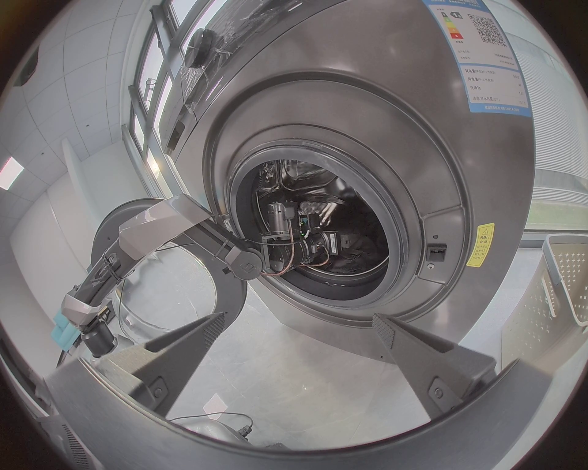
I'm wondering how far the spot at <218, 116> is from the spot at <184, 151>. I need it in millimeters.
152 mm or so.
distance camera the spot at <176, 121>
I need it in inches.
Around 8.4 in.
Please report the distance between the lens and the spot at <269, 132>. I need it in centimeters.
That's 16.6 cm.
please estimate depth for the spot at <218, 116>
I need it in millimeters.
174 mm or so.
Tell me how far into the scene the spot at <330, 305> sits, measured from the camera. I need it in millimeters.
325 mm, roughly.
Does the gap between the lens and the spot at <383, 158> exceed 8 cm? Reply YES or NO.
YES
